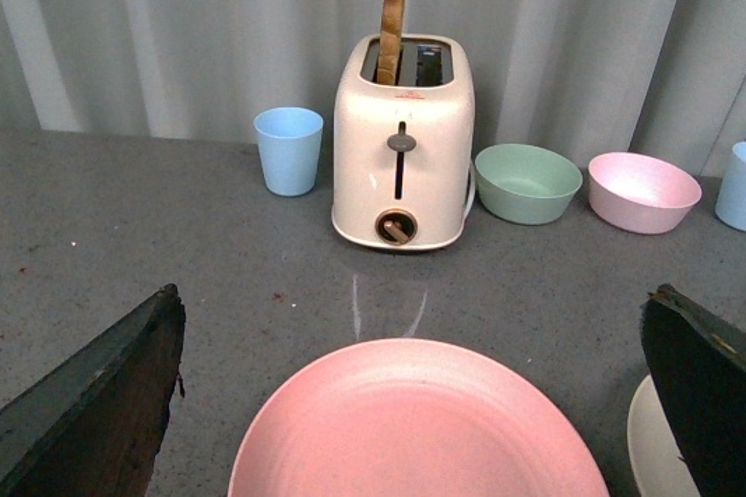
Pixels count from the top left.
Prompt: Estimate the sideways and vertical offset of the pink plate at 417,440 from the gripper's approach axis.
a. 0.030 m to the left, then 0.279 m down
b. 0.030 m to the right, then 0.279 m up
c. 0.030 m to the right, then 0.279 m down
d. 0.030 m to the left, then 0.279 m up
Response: c

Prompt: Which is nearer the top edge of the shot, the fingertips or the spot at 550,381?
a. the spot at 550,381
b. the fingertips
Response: b

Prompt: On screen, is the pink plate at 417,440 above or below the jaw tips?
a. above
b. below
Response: b

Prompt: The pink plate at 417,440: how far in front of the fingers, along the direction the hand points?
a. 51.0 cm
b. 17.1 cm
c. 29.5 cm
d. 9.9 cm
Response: b

